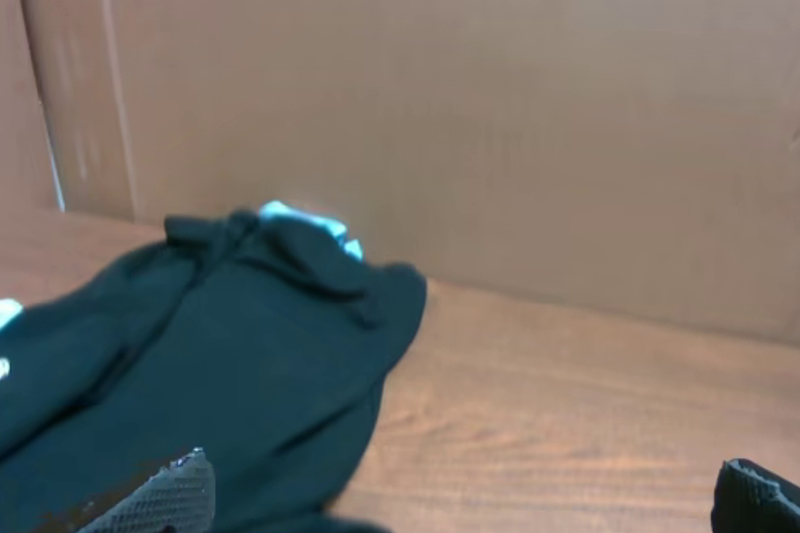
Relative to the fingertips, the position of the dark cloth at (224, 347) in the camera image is higher.
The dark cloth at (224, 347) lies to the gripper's left.
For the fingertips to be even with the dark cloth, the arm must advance 28.6 centimetres.
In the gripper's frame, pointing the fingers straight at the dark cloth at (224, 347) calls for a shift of 19.4 centimetres left and 15.1 centimetres down.
